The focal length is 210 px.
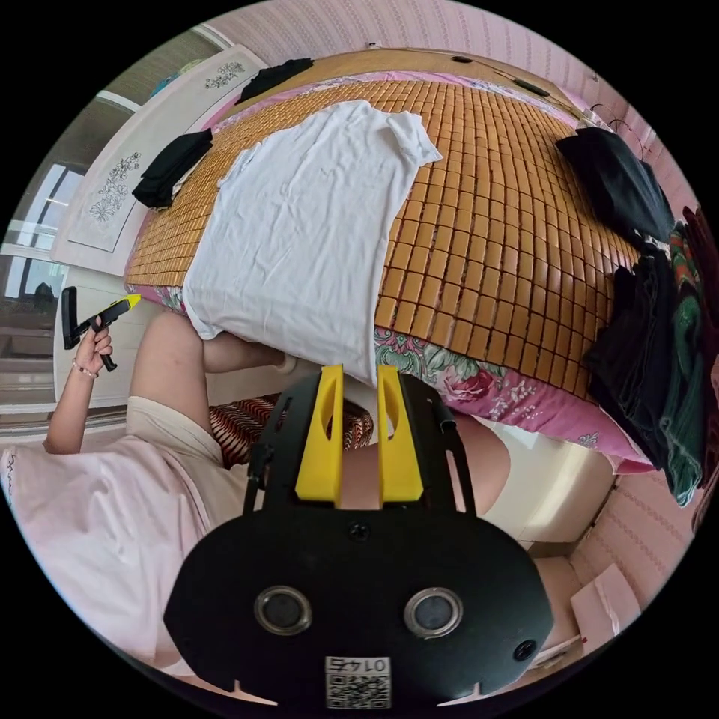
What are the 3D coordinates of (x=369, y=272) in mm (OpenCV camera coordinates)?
(9, -122, 248)

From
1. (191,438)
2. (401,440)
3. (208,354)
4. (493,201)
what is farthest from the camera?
(208,354)

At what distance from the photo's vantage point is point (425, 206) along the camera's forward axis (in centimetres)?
23.7

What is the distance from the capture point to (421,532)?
0.043 meters

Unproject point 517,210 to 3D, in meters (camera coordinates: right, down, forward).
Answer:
(0.221, -0.226, 0.199)

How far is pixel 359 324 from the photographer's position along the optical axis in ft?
0.854

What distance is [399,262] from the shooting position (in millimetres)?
245

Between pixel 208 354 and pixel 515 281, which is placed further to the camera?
pixel 208 354

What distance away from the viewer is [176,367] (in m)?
0.333

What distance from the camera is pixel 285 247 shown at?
0.935 ft

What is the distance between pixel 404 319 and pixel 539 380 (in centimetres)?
18.6

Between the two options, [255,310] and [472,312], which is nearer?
[472,312]

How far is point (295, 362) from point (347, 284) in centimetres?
67.3

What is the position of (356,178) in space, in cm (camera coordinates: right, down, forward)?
(-1.0, -30.6, 25.8)

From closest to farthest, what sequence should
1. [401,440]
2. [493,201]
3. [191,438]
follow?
[401,440] → [493,201] → [191,438]

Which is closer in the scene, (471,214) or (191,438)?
(471,214)

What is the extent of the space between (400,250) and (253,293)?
0.232 m

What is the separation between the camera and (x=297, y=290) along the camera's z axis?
27.8 centimetres

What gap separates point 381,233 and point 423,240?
2.20 inches

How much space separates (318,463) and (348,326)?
0.711 ft

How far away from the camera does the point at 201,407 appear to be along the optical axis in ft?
1.134

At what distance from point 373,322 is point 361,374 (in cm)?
7.8

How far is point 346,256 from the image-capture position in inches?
10.14
